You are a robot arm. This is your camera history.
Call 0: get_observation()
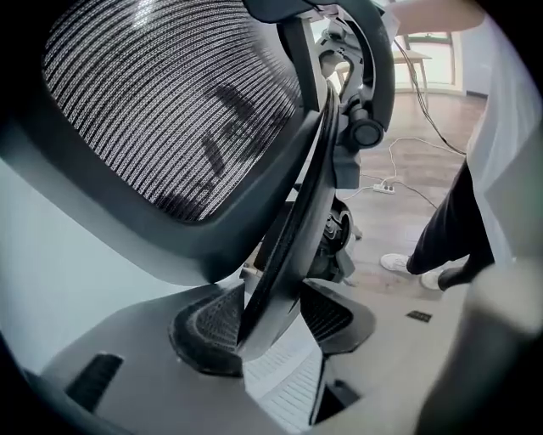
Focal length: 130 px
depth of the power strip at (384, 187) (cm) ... 92.9
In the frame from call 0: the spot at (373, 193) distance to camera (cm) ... 99.2
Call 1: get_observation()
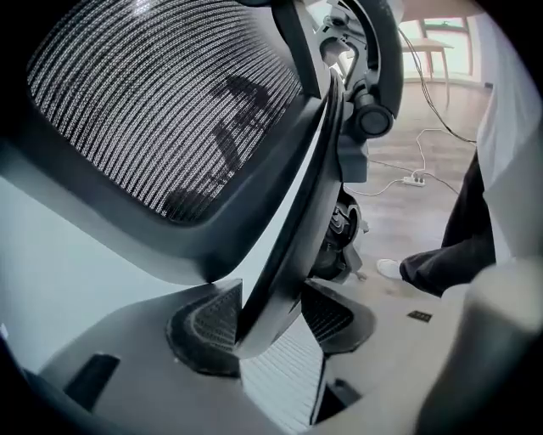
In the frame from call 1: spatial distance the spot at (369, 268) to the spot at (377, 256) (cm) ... 10.7
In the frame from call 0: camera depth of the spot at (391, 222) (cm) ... 81.0
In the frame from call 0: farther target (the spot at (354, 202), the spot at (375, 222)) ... spot at (354, 202)
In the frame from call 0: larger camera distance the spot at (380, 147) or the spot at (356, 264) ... spot at (380, 147)
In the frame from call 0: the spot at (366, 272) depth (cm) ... 80.0
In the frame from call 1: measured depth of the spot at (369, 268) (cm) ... 79.9
